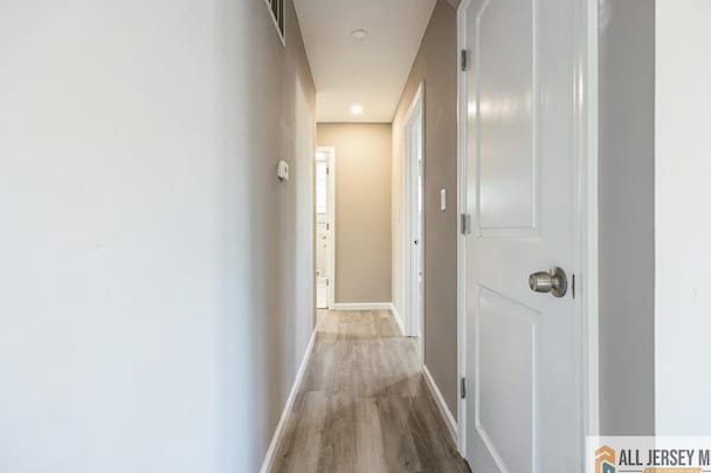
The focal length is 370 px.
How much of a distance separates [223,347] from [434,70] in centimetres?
201

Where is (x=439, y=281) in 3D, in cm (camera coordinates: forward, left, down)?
(217, -50, 27)

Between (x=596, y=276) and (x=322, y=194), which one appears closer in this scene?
(x=596, y=276)

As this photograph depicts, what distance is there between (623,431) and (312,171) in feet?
9.40

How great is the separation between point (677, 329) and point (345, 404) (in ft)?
5.99

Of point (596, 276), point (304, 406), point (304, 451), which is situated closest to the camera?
point (596, 276)

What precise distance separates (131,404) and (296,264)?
60.5 inches

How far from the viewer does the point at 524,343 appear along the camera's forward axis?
109 cm

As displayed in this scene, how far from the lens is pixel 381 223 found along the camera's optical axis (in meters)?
4.69

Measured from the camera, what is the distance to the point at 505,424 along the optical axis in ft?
3.99

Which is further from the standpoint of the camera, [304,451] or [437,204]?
[437,204]

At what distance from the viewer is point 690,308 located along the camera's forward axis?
651 millimetres

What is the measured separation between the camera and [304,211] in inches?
109

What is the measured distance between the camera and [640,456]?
2.30 feet

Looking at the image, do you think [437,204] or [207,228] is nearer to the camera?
[207,228]

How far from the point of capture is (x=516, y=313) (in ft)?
3.73

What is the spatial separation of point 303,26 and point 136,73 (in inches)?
78.0

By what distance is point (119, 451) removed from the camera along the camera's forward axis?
2.73 feet

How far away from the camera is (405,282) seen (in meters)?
3.65

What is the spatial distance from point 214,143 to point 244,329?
0.63 m

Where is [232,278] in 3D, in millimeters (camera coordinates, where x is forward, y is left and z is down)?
(1131, 379, 128)

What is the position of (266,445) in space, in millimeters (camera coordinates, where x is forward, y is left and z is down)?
(1530, 373, 871)

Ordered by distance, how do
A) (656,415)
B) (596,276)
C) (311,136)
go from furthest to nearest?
(311,136) > (596,276) > (656,415)
